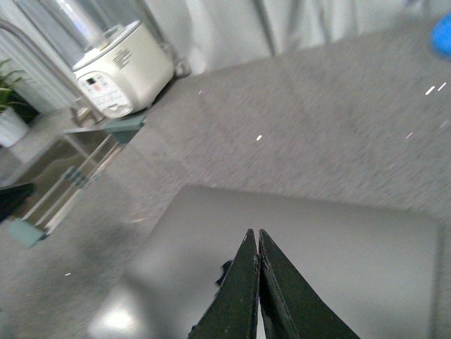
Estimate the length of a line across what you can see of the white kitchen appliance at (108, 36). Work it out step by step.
Physical size ≈ 23.1 cm
Opposite edges: (69, 65), (139, 15)
Size in the image = √((139 - 69)² + (65 - 15)²) = 86 px
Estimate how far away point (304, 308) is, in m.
0.07
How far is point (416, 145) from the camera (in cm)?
29.1
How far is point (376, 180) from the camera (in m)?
0.29
